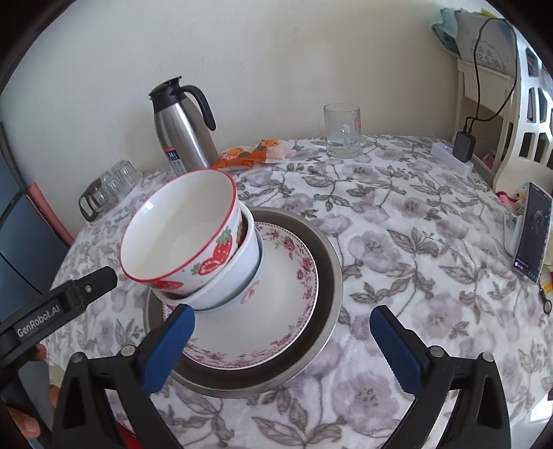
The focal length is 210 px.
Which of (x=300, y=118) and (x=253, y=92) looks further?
(x=300, y=118)

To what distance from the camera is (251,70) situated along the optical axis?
420 millimetres

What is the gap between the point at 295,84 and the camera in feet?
1.477

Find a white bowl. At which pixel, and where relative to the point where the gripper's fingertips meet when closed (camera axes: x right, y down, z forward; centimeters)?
(231, 280), offset (-3.8, -0.9, 2.6)

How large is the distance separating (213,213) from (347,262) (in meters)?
0.180

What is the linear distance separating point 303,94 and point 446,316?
1.921 ft

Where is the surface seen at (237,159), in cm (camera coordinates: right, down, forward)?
(-10.0, -19.7, 46.1)

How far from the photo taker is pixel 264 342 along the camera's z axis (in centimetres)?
19.4

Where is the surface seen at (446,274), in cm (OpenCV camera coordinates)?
(22.6, 4.2, 22.2)

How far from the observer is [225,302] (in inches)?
6.59

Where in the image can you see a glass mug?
[341, 135]

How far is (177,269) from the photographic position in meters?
0.115

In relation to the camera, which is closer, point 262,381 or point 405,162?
point 262,381

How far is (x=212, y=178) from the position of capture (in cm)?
17.6

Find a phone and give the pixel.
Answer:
(532, 231)

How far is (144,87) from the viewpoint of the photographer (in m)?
0.424

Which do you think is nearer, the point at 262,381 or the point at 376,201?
the point at 262,381

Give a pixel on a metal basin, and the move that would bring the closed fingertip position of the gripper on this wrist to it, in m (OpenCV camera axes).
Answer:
(331,286), offset (0.047, 0.005, 0.066)

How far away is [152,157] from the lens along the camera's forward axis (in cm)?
62.7

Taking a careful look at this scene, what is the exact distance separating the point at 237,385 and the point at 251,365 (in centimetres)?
2.2

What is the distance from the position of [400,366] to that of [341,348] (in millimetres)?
151

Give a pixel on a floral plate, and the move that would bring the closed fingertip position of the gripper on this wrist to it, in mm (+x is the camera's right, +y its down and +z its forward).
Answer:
[276, 311], offset (-5, 36, 92)
